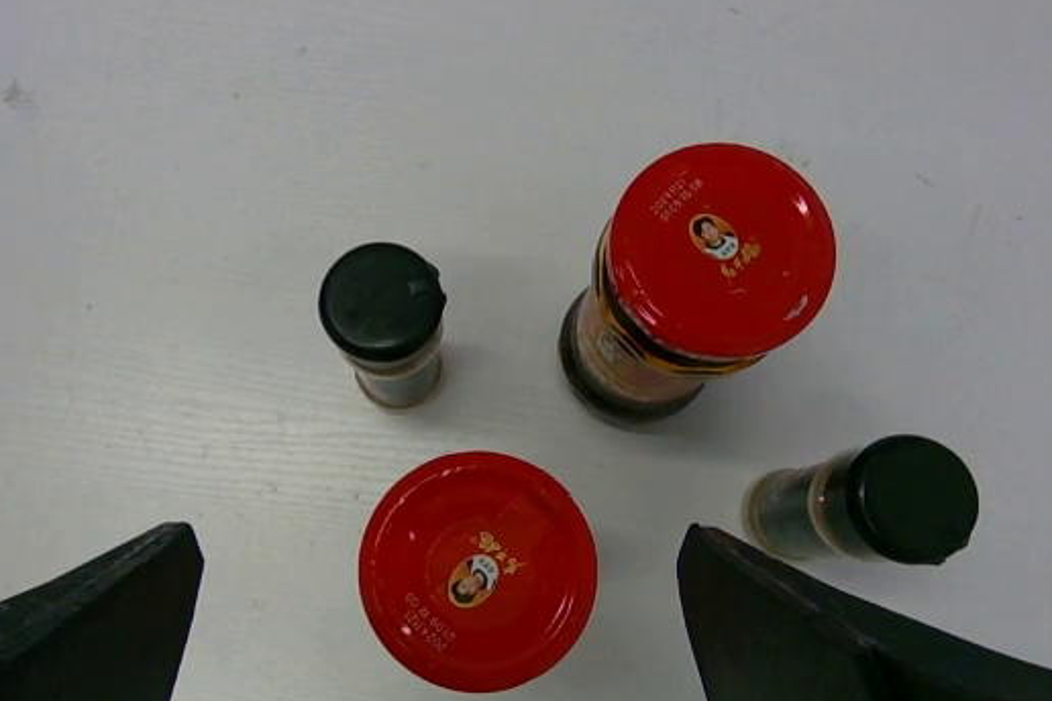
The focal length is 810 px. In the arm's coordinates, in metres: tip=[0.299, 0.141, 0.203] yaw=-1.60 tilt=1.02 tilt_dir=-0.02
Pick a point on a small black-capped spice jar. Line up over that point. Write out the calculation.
Small black-capped spice jar: at (896, 498)
Spot straight below the gripper: (442, 547)
Error right in the picture ≈ 0.141 m
Error up in the picture ≈ 0.015 m
Picture right, in the arm's axes = (cos(yaw), sin(yaw)) = (cos(-1.60), sin(-1.60)) = (-0.029, -1.000)
Picture up, in the arm's axes = (-sin(yaw), cos(yaw)) = (1.000, -0.029)
Move = error right · picture right + error up · picture up = 0.141 · (-0.029, -1.000) + 0.015 · (1.000, -0.029) = (0.011, -0.141) m
New position = tip + move = (0.299, 0.141) + (0.011, -0.141) = (0.310, 0.000) m
Distance to move = √(0.011² + (-0.141)²) = 0.141 m
Lined up already (within 0.02 m)? 0.141 ≥ 0.02, so no
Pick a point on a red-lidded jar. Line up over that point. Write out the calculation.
Red-lidded jar: at (714, 257)
Spot straight below the gripper: (442, 547)
Error right in the picture ≈ 0.079 m
Error up in the picture ≈ 0.081 m
Picture right, in the arm's axes = (cos(yaw), sin(yaw)) = (cos(-1.60), sin(-1.60)) = (-0.029, -1.000)
Picture up, in the arm's axes = (-sin(yaw), cos(yaw)) = (1.000, -0.029)
Move = error right · picture right + error up · picture up = 0.079 · (-0.029, -1.000) + 0.081 · (1.000, -0.029) = (0.079, -0.081) m
New position = tip + move = (0.299, 0.141) + (0.079, -0.081) = (0.378, 0.060) m
Distance to move = √(0.079² + (-0.081)²) = 0.113 m
Lined up already (within 0.02 m)? 0.113 ≥ 0.02, so no
